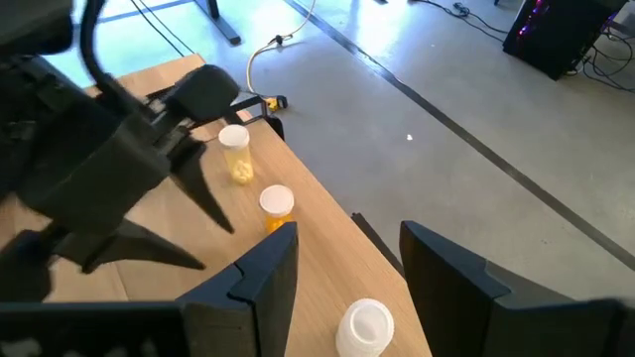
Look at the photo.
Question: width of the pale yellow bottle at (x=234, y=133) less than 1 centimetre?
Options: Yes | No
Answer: No

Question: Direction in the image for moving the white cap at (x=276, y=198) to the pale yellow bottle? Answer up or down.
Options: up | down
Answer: up

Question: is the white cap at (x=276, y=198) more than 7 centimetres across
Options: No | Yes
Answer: No

